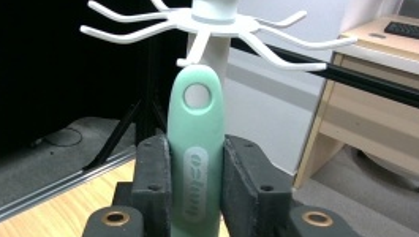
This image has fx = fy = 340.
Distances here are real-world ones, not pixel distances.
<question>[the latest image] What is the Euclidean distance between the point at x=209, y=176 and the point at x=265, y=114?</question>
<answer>1.54 m</answer>
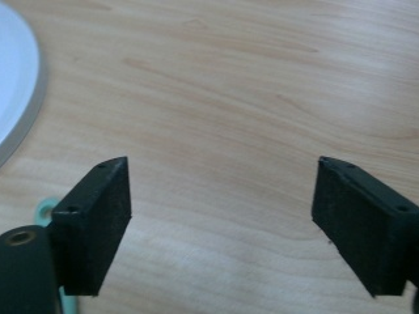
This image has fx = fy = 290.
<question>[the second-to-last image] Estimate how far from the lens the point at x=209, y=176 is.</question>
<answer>0.11 m</answer>
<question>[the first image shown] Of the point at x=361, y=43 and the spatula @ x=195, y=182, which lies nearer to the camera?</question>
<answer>the spatula @ x=195, y=182</answer>
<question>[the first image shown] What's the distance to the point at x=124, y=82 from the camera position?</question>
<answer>1.91 m</answer>
